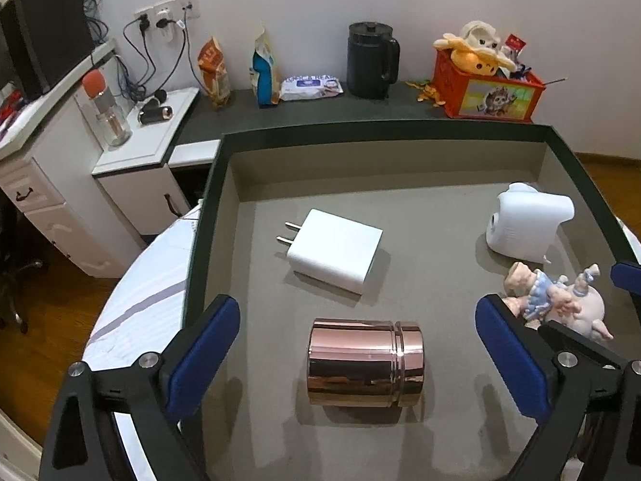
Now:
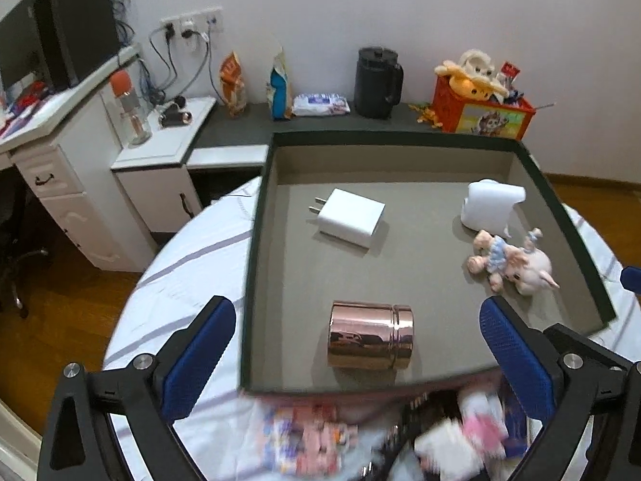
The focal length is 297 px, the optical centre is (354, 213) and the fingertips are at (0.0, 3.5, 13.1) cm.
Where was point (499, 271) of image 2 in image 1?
[538, 316]
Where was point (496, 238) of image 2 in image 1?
[537, 274]
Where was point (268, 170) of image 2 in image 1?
[213, 195]
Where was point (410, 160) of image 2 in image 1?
[415, 158]
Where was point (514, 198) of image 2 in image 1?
[559, 215]
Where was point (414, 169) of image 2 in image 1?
[420, 169]
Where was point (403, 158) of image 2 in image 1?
[406, 154]
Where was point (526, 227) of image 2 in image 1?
[567, 248]
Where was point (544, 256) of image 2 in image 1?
[598, 298]
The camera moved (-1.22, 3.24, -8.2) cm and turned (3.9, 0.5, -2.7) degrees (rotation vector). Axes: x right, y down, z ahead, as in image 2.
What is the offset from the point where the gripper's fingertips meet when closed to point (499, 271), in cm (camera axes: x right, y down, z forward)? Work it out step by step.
Match in image 1: (538, 316)
Lens distortion: too large to triangulate
Depth by eye ≈ 23.7 cm
Right of the camera ≈ 12.8 cm
Down from the camera ≈ 5.1 cm
Offset = (right, down, depth) − fingertips = (12.8, 5.1, 23.7) − (0.0, 3.5, 13.1) = (12.8, 1.6, 10.6) cm
Would closing now pinch that exact spot? no
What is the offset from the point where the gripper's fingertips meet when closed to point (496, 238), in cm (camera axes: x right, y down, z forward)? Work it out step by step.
Match in image 1: (537, 274)
Lens distortion: too large to triangulate
Depth by eye ≈ 23.7 cm
Right of the camera ≈ 12.3 cm
Down from the camera ≈ 2.2 cm
Offset = (right, down, depth) − fingertips = (12.3, 2.2, 23.7) − (0.0, 3.5, 13.1) = (12.3, -1.3, 10.6) cm
Would closing now pinch that exact spot? no
